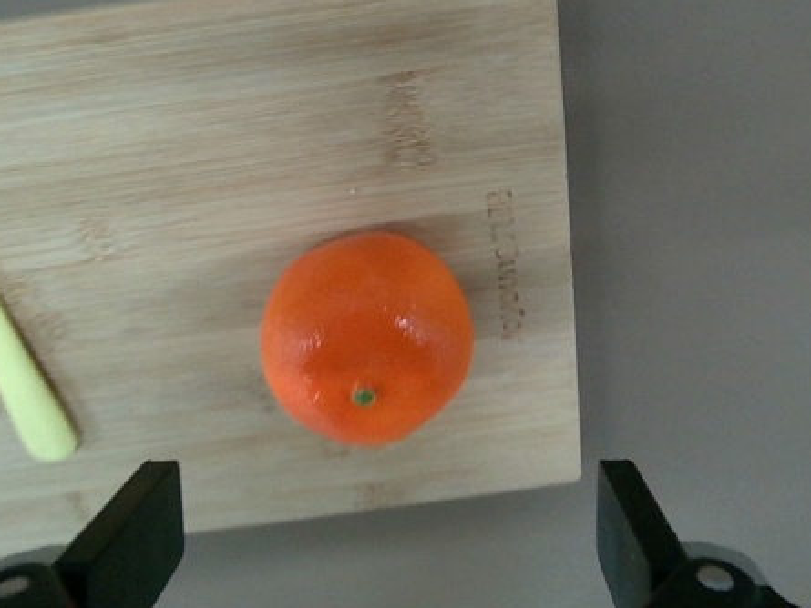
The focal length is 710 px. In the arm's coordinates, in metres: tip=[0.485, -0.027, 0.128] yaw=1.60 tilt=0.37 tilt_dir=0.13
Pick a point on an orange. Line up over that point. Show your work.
Orange: at (367, 330)
Going straight down, the gripper lands at: (394, 301)
Gap right in the picture ~ -0.009 m
Gap up in the picture ~ -0.006 m
Picture right, in the arm's axes = (cos(yaw), sin(yaw)) = (cos(1.60), sin(1.60)) = (-0.029, 1.000)
Picture up, in the arm's axes = (-sin(yaw), cos(yaw)) = (-1.000, -0.029)
Move = gap right * picture right + gap up * picture up = -0.009 * (-0.029, 1.000) + (-0.006) * (-1.000, -0.029) = (0.006, -0.009) m
New position = tip + move = (0.485, -0.027) + (0.006, -0.009) = (0.491, -0.036) m
Length of the move = sqrt(0.006**2 + (-0.009)**2) = 0.011 m
Lined up to begin with (within 0.02 m)? 0.011 < 0.02, so yes
